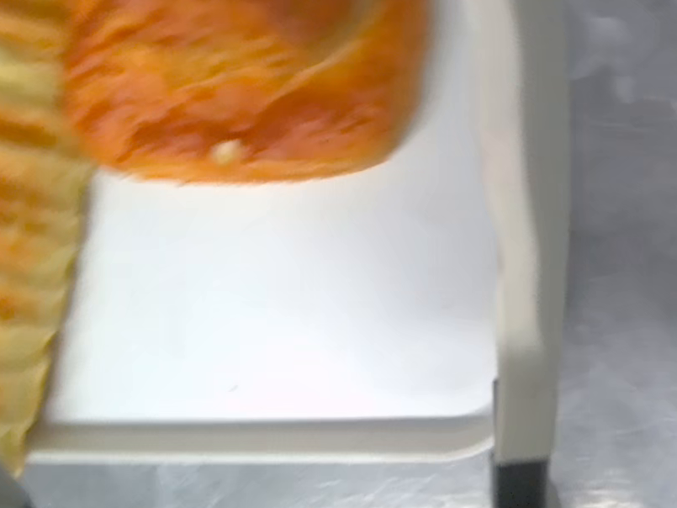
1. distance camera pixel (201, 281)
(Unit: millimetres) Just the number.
220
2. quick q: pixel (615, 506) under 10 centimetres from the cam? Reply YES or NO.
NO.
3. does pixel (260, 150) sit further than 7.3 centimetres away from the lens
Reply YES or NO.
YES.
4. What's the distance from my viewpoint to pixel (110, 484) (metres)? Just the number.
0.24
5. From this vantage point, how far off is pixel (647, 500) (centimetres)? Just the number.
16
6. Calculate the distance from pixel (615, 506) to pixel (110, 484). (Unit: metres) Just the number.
0.18
